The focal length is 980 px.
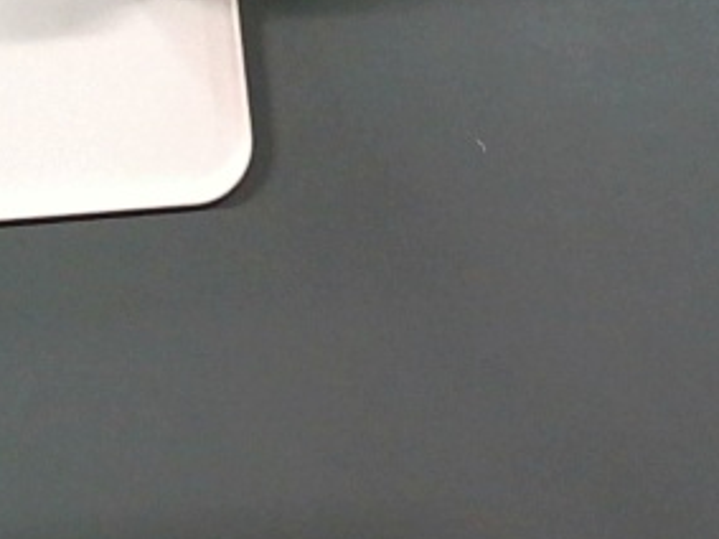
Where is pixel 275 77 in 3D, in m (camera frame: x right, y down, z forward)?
(-0.043, -0.102, 0.552)

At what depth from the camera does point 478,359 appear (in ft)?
1.79

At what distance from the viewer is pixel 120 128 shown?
0.56m

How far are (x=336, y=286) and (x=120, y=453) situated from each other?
0.522 feet

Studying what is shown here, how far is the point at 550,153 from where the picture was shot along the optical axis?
0.54 meters

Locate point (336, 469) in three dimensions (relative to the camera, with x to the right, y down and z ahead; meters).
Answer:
(-0.013, 0.115, 0.560)

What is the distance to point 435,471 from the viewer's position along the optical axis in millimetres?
553

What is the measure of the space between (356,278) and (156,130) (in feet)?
0.44

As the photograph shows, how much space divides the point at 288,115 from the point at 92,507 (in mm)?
251

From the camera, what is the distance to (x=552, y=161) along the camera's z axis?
0.54m

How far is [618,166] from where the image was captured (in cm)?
53.2

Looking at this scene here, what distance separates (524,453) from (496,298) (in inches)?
3.55

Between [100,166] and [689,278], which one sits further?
[100,166]

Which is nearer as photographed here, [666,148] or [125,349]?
[666,148]

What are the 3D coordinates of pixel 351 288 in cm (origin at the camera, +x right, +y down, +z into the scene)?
(-0.3, 1.2, 55.3)

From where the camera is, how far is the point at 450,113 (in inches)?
21.31

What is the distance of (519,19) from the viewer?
1.753 ft

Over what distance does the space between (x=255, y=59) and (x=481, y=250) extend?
15.9cm

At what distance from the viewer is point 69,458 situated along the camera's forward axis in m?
0.58

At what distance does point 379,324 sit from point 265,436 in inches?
3.64
